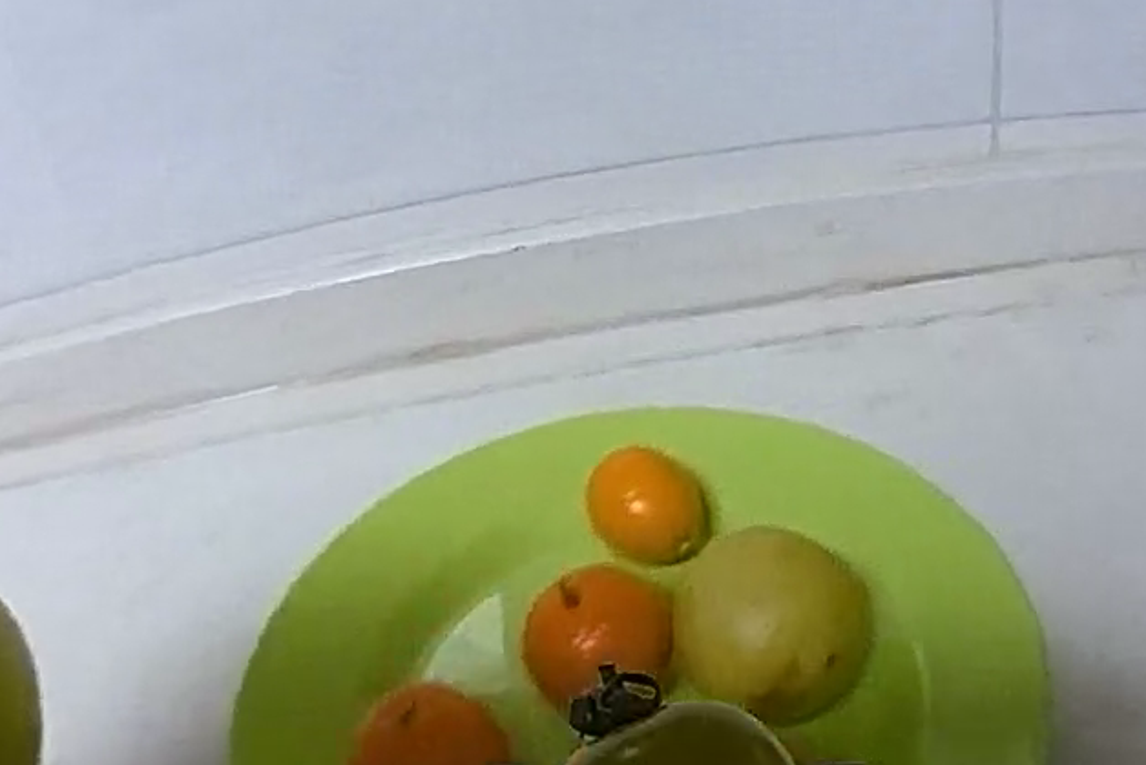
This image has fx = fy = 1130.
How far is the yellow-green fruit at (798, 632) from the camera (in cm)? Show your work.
Real size: about 5.2 cm
Edges: (674, 592), (869, 656)
Size in the image = sqrt((869 - 674)^2 + (656 - 592)^2) = 205 px
Distance from the camera = focal length * real size / size in the image = 1130 * 5.2 / 205 = 28.7 cm
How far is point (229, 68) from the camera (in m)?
0.377
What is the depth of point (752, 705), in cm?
27.4
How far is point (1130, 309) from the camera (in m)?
0.433
